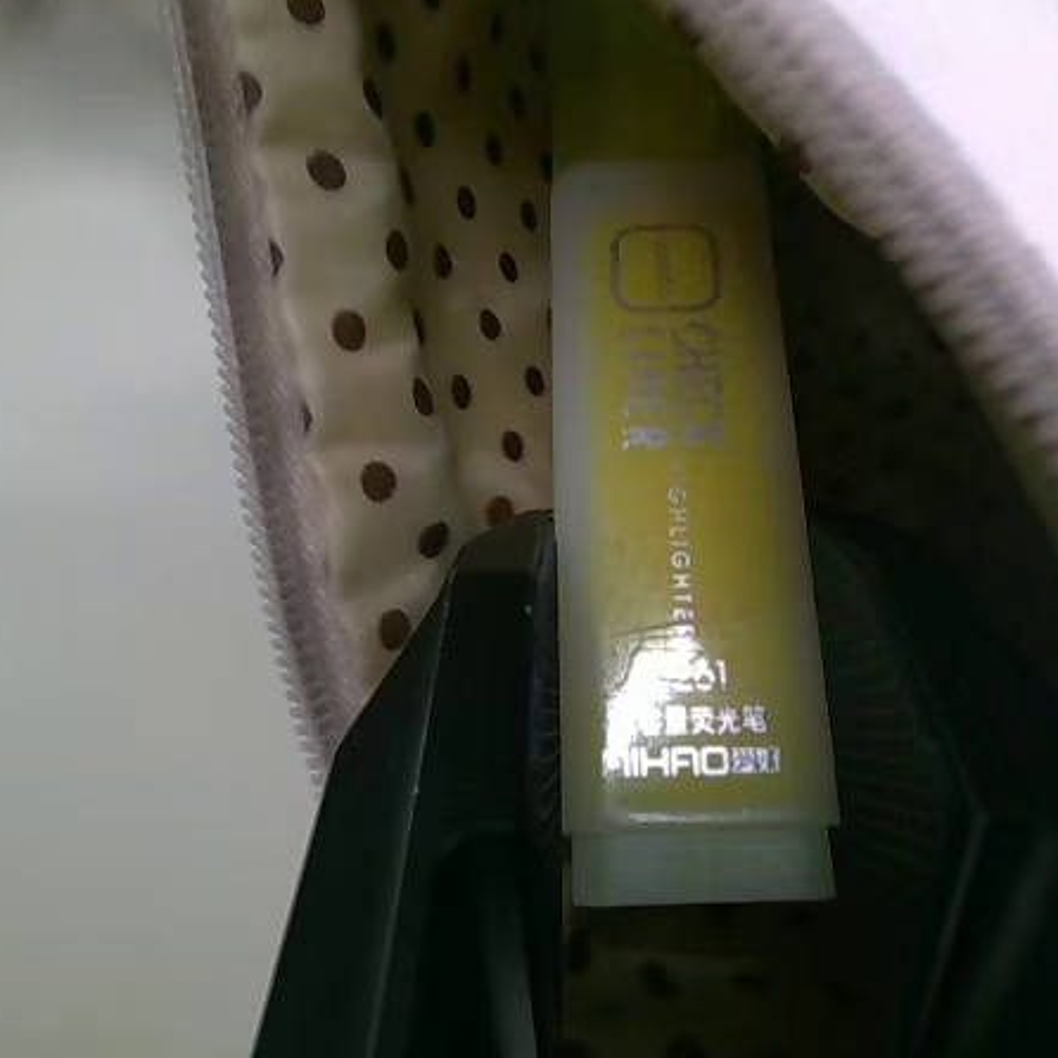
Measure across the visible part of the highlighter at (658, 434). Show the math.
Physical span: about 2.2 cm
Edge pixels: (554, 438), (794, 431)
Span in the image = sqrt((794 - 554)^2 + (438 - 431)^2) = 240 px
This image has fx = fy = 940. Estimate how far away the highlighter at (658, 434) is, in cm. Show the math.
Distance from the camera = focal length * physical span / span in the image = 940 * 2.2 / 240 = 8.6 cm
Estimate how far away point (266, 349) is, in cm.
8.2
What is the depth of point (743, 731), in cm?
7.5
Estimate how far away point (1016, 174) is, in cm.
8.5
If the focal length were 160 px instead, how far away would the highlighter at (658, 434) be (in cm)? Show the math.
Distance from the camera = focal length * physical span / span in the image = 160 * 2.2 / 240 = 1.5 cm
